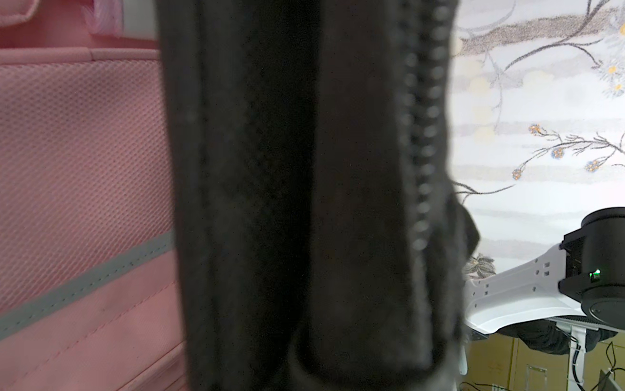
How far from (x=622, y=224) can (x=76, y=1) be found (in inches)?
16.54

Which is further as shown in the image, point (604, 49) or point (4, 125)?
point (604, 49)

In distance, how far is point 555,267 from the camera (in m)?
0.320

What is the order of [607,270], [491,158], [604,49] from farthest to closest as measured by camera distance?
1. [491,158]
2. [604,49]
3. [607,270]

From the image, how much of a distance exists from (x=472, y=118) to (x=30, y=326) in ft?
2.397

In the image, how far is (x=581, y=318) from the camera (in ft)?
1.007

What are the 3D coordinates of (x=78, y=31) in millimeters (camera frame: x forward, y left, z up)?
(152, 106, 70)

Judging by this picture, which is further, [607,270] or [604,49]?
[604,49]

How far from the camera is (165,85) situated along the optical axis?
6.3cm

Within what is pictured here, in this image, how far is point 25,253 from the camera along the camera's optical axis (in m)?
0.135

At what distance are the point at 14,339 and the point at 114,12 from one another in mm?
139

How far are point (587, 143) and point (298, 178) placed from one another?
0.732 metres

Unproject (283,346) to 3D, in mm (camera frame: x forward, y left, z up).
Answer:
(68, 6, -30)

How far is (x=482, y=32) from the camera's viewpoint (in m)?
0.581

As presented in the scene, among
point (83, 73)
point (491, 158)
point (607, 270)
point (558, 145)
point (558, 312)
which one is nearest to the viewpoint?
point (83, 73)

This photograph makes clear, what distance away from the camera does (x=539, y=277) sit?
336 millimetres

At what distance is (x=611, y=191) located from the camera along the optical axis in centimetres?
59.0

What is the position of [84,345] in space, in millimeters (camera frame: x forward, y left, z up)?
(158, 109, -67)

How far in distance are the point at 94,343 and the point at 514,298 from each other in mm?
398

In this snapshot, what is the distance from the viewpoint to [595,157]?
57.9 centimetres

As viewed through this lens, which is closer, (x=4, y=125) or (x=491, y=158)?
(x=4, y=125)

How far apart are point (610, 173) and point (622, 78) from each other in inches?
6.58

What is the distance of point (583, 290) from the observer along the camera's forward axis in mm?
279
